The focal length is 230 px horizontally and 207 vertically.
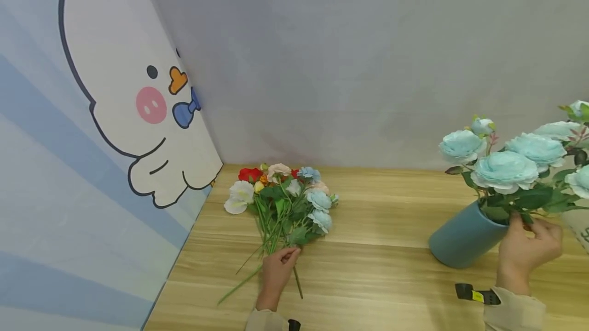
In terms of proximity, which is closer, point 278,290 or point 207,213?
point 278,290

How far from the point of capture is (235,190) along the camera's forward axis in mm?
687

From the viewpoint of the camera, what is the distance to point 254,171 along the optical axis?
765 mm

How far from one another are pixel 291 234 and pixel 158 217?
1.044 feet

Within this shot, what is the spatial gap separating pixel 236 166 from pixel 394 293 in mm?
648

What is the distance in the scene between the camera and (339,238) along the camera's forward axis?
2.045ft

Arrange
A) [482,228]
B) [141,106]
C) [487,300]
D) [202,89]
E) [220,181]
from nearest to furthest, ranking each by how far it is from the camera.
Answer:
[487,300], [482,228], [141,106], [202,89], [220,181]

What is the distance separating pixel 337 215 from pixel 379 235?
127mm

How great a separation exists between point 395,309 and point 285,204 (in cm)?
37.2

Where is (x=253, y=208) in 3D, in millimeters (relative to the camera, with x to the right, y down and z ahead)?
(-134, 140, 700)

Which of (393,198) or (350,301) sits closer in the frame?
(350,301)

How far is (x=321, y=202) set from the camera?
2.026 ft

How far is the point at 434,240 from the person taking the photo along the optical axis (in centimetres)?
54.2

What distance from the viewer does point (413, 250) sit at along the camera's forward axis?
1.917ft

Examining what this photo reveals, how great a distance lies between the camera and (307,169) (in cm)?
69.3

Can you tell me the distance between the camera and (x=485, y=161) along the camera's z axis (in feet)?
1.25

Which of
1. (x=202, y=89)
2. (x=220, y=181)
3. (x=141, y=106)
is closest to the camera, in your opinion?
(x=141, y=106)

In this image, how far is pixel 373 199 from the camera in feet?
2.32

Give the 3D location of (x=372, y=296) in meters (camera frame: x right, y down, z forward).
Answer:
(0.161, 0.315, 0.512)

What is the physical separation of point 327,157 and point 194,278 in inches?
21.25

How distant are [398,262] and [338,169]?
14.38 inches

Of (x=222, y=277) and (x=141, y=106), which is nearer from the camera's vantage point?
(x=141, y=106)

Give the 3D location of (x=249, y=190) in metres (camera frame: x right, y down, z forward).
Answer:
(-0.148, 0.080, 0.699)
